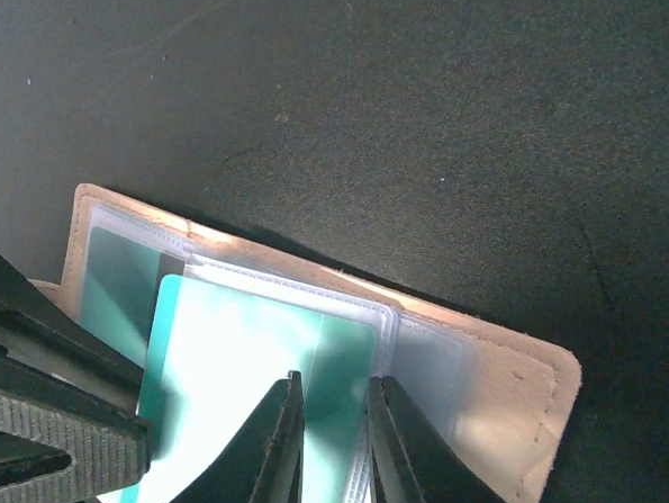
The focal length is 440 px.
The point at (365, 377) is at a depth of 3.7 inches.
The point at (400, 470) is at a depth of 2.5 inches.
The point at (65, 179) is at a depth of 6.5 inches.
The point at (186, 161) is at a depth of 5.2 inches.
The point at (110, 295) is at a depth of 5.5 inches.
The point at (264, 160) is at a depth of 4.6 inches.
